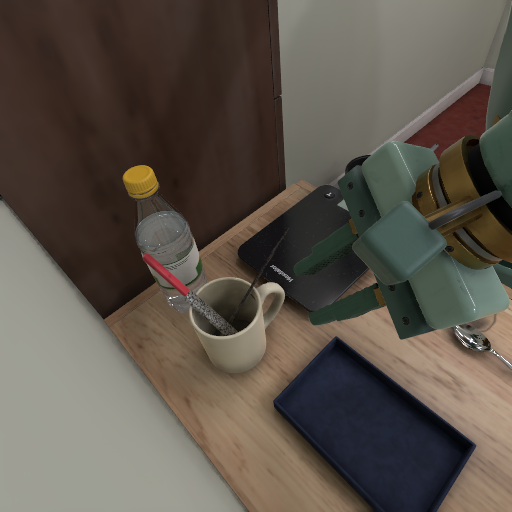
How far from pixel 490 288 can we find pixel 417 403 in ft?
0.77

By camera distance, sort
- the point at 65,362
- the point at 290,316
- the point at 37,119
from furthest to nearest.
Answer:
the point at 290,316 > the point at 37,119 > the point at 65,362

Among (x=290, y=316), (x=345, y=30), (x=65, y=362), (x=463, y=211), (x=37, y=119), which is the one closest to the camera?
(x=65, y=362)

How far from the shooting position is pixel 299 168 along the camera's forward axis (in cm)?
149.5

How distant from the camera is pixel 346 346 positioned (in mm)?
420

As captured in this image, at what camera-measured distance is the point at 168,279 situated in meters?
0.37

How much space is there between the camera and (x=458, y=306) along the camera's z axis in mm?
179

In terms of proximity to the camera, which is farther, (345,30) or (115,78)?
(345,30)

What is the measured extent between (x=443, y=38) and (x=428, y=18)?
260 millimetres

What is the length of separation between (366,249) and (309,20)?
1.24 metres

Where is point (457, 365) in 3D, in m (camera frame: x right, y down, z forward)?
(0.235, 0.128, 0.412)

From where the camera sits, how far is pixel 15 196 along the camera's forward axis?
36.7cm

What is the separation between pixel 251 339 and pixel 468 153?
0.893ft

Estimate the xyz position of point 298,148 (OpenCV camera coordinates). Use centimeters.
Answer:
(17.1, -43.2, 141.9)

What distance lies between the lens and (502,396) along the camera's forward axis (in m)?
0.39

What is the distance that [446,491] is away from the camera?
12.59 inches

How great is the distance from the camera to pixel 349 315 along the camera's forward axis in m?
0.26

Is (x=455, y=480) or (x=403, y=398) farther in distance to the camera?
(x=403, y=398)

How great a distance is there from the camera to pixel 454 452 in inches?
13.91

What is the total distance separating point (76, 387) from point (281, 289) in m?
0.35

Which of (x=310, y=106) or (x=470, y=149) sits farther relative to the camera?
(x=310, y=106)

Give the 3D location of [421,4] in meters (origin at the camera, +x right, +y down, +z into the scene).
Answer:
(0.702, -1.067, 1.499)

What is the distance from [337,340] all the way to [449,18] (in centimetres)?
199.8
